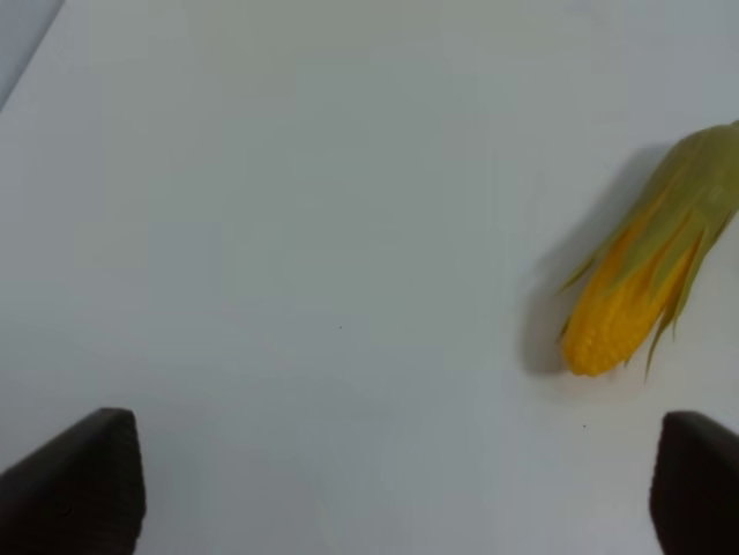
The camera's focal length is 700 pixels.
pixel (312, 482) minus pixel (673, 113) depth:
-11.2 cm.
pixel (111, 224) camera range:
42.6 cm.
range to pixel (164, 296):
40.2 cm.
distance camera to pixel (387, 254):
42.1 cm.
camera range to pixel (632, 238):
36.8 cm.
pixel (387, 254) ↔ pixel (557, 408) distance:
13.1 cm.
